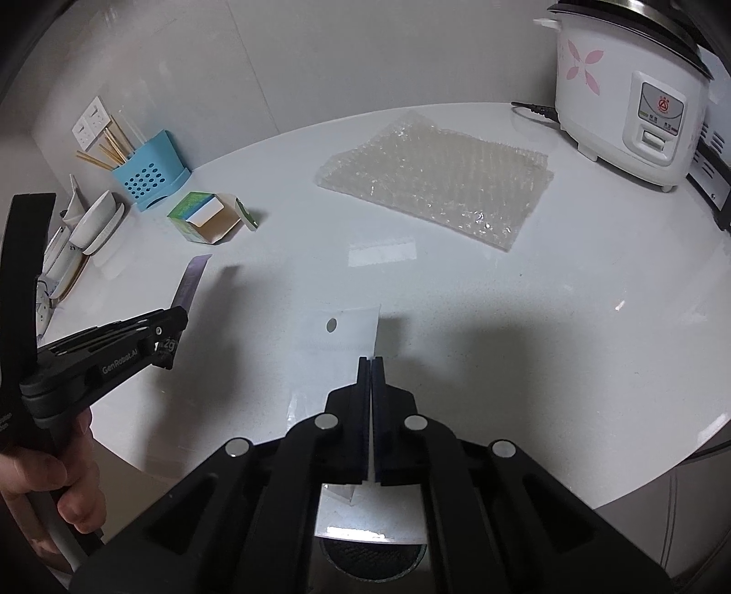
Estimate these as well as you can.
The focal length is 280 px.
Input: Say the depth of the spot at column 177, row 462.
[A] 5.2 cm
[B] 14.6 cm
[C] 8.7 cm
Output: B
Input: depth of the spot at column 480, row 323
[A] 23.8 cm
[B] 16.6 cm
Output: B
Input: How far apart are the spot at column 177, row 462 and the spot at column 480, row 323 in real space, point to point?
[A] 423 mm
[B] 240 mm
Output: B
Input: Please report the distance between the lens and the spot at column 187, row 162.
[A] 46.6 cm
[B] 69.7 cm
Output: A
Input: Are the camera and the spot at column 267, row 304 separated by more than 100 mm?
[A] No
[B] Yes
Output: B
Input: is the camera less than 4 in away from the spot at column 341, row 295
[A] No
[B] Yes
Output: A
